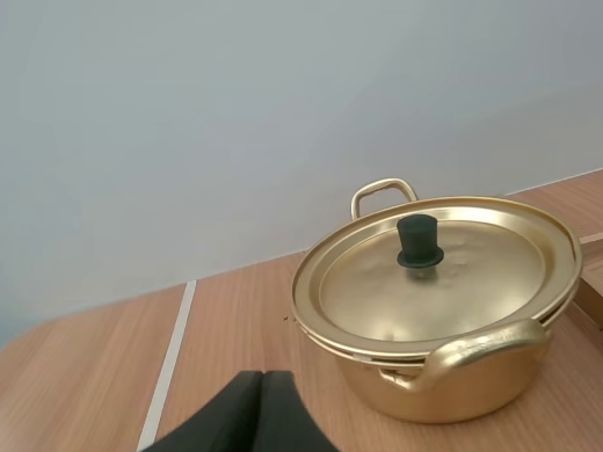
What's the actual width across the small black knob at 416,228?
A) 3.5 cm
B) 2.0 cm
B) 2.0 cm
